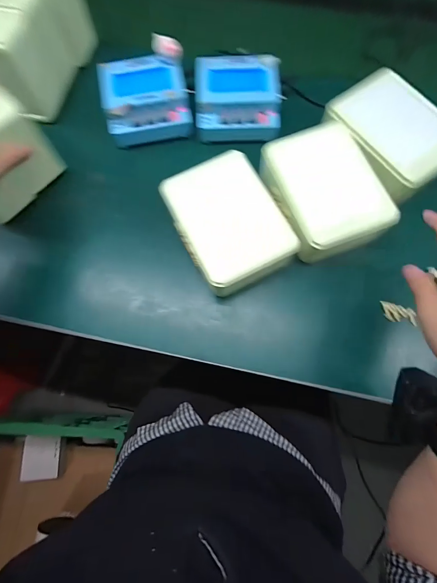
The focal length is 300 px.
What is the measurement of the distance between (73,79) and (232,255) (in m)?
0.385

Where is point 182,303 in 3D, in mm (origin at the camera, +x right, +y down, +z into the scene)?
(-42, 14, 348)

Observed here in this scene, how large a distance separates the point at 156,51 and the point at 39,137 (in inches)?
7.33

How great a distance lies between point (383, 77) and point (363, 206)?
186 millimetres

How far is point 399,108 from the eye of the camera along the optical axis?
365 mm

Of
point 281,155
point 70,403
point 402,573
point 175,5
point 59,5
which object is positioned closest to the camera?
point 402,573

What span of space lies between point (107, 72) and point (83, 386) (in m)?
0.995

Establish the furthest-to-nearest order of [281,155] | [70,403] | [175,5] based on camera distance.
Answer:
[70,403]
[175,5]
[281,155]

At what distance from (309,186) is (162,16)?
20.88 inches

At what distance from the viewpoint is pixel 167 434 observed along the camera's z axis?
0.419 meters

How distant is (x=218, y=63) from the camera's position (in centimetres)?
38.7

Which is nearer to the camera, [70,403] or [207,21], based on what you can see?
[207,21]

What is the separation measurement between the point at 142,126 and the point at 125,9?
0.382 meters

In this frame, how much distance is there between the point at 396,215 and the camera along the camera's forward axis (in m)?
0.315

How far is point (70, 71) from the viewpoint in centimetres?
43.5

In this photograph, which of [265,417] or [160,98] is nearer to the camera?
[160,98]

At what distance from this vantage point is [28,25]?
0.348 metres

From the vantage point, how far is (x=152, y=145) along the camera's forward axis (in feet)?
1.353

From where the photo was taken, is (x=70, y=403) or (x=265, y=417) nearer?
(x=265, y=417)

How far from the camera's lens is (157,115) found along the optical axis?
38.5cm

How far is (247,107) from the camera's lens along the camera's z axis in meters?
0.386

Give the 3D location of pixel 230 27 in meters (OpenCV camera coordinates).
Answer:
(0.024, -0.540, 0.605)

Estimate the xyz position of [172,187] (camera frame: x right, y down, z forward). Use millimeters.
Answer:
(-51, -115, 329)
